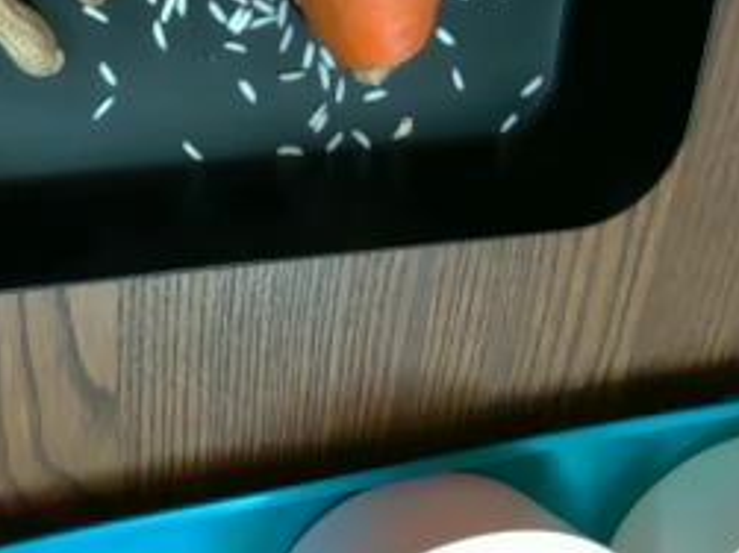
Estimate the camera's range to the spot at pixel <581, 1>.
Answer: 0.247 meters
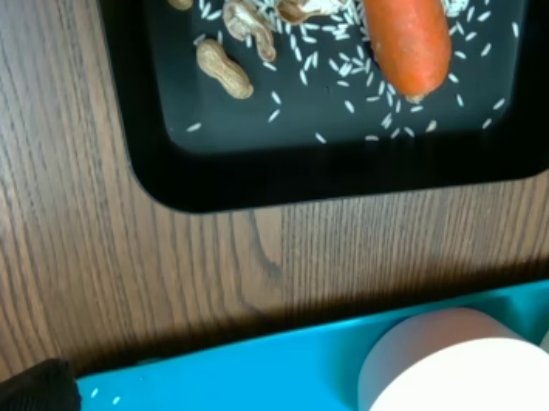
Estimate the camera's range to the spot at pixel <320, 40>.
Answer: 0.213 meters
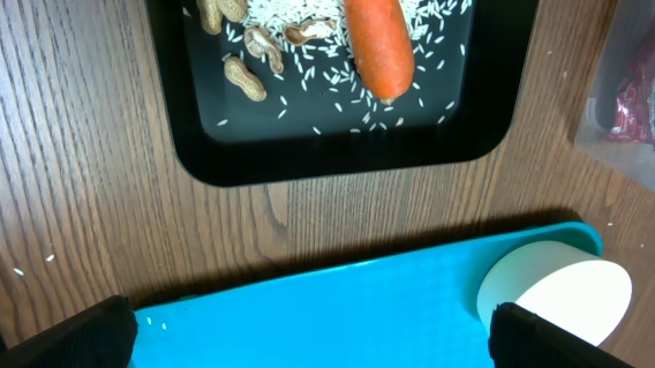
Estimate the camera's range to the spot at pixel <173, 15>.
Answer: 0.182 meters
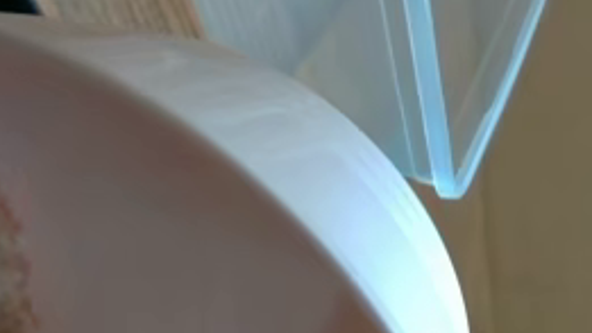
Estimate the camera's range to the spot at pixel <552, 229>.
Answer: 0.740 meters
